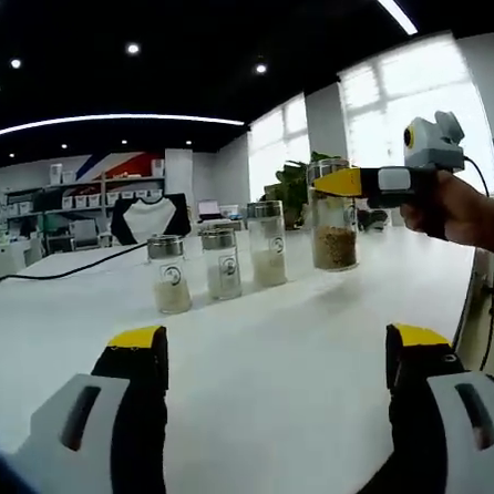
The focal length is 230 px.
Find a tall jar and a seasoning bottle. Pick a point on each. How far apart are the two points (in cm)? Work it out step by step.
Tall jar: at (331, 212), depth ≈ 23.4 cm
Seasoning bottle: at (218, 242), depth ≈ 27.9 cm
Difference across the image ≈ 13.2 cm
Depth difference = 27.9 - 23.4 = 4.5 cm
Total distance = √(difference across the image² + depth difference²) = √(13.2² + 4.5²) = 13.9 cm
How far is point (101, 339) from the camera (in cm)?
15.7
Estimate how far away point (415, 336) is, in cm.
8.6
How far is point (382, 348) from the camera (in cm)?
14.8
